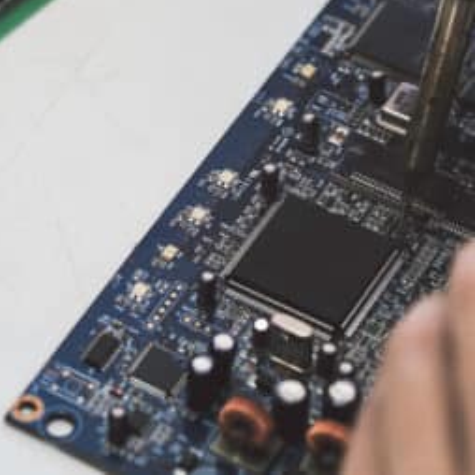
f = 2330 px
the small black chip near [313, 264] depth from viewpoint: 0.47 m
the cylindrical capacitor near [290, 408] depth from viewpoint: 0.43 m
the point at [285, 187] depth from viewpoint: 0.48 m
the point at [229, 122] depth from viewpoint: 0.50 m
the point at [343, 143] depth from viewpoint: 0.49 m
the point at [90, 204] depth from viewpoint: 0.49 m
